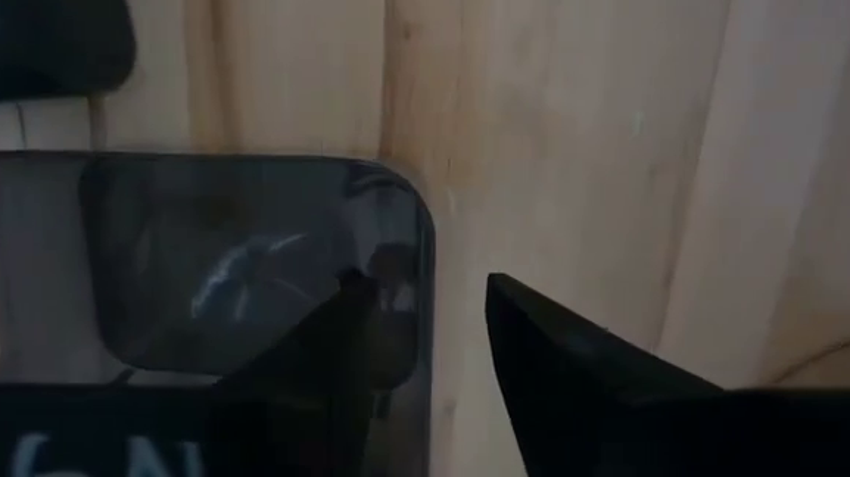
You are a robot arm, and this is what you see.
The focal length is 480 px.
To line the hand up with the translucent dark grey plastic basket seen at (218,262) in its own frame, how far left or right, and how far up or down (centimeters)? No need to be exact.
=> It's 10 cm left and 5 cm down in the gripper's frame.
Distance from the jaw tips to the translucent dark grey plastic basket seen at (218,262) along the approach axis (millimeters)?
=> That'd be 120 mm.
